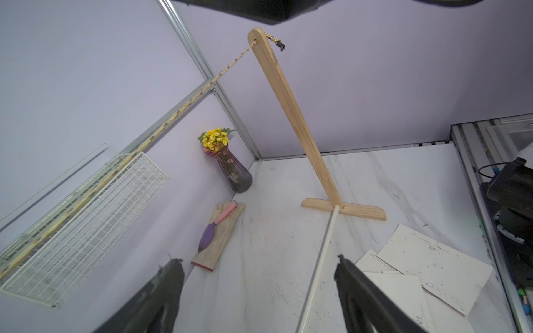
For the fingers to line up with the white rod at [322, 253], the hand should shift 15cm right.
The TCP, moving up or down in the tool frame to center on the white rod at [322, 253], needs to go 30cm down.
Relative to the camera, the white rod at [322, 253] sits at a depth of 45cm.
